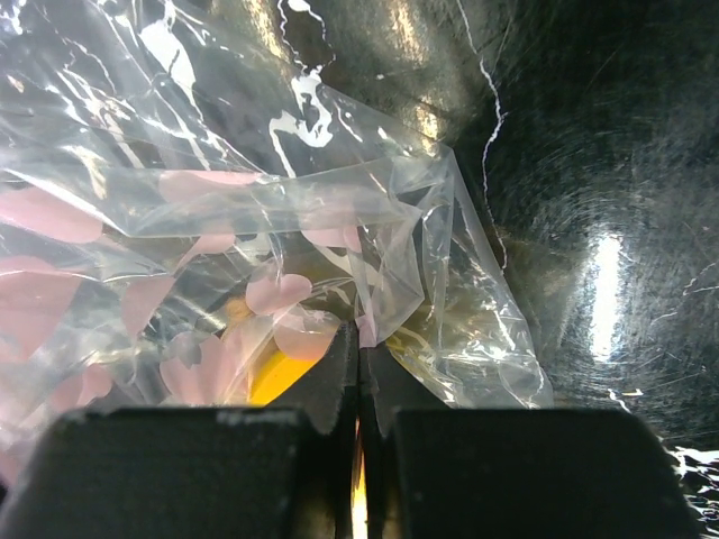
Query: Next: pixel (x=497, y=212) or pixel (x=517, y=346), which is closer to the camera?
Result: Pixel (x=497, y=212)
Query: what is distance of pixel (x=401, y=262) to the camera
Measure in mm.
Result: 139 millimetres
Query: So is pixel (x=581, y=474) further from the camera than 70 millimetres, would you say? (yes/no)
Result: No
